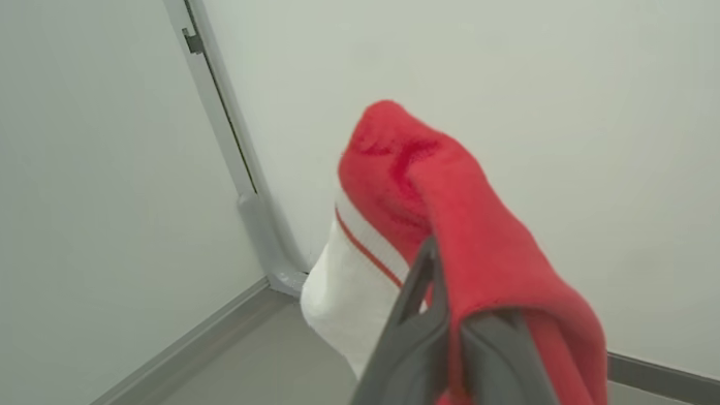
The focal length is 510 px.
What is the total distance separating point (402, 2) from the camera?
1.940 ft

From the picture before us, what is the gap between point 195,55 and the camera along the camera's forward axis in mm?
840

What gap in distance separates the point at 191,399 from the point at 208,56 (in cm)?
53.4

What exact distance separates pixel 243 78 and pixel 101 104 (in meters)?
0.192

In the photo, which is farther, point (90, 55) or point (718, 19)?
point (90, 55)

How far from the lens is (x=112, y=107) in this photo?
767mm

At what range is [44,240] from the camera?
2.398 feet

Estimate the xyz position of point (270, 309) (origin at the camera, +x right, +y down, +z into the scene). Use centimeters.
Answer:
(-16.1, 19.9, 98.7)

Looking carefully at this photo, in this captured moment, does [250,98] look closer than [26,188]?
No

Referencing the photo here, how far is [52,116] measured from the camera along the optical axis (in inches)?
28.38

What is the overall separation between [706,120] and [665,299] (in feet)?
0.748

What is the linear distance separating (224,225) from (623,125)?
658mm

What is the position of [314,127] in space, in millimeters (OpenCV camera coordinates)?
(-62, -111, 791)

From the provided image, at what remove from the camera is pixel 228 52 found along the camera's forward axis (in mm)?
834

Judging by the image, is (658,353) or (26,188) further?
(26,188)

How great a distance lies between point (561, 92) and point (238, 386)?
0.664m

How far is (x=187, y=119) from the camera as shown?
33.17 inches

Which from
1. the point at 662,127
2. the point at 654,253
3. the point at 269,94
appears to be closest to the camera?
the point at 662,127

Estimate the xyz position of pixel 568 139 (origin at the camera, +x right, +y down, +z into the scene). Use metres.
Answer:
(0.229, -0.072, 0.529)

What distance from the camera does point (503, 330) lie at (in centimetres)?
7.2

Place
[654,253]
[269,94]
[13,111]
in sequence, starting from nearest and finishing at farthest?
1. [654,253]
2. [13,111]
3. [269,94]

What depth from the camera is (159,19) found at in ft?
2.611

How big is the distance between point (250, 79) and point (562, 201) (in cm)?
51.3
